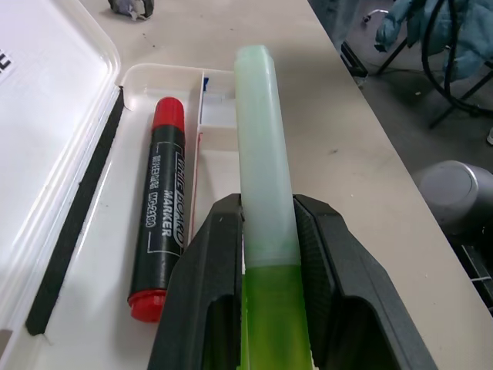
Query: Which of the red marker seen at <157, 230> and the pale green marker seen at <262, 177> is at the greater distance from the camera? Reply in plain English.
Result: The red marker, by depth.
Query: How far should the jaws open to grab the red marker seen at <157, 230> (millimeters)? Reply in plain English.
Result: I'd say 17 mm.
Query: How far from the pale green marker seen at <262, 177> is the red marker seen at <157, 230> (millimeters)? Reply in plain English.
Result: I get 51 mm.
